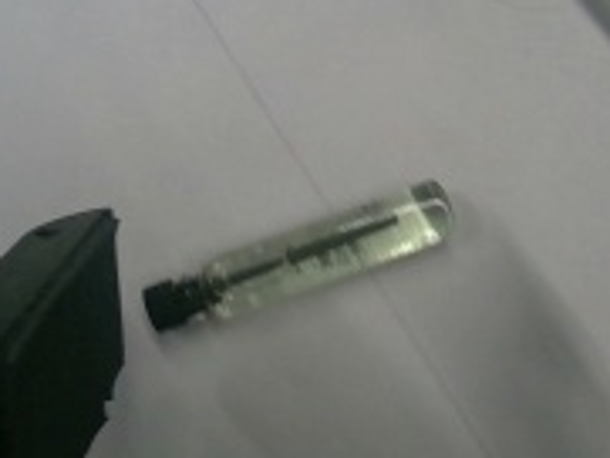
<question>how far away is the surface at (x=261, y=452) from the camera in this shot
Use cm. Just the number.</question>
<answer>11.9</answer>
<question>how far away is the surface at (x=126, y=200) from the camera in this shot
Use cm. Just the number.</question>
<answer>13.2</answer>
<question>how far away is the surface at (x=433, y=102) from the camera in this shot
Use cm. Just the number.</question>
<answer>13.4</answer>
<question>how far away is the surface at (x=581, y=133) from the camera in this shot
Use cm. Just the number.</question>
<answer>13.0</answer>
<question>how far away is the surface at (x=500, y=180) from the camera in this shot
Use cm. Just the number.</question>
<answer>12.9</answer>
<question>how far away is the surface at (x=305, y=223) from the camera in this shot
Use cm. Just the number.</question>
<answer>12.7</answer>
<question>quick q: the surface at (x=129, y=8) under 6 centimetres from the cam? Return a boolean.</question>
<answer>false</answer>
